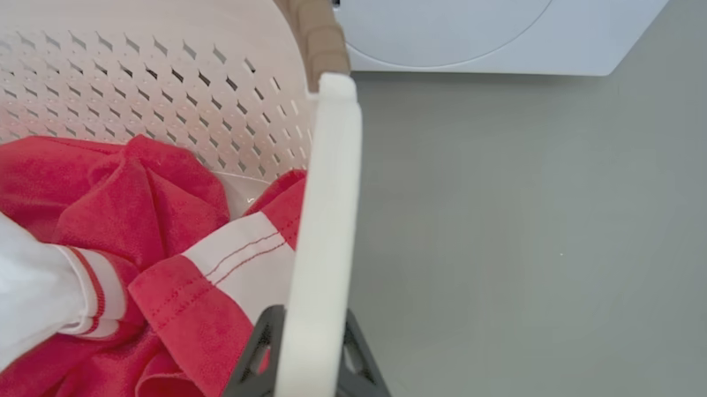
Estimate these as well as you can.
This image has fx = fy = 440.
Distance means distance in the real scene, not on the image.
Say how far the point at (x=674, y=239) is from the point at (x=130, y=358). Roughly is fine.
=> Around 273 millimetres
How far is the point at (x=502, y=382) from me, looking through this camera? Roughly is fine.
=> Around 231 millimetres
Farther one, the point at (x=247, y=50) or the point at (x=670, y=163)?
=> The point at (x=670, y=163)
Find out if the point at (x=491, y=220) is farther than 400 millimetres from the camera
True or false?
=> False
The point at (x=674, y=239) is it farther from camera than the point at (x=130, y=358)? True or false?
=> True
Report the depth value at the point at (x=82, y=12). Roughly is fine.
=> Around 151 millimetres
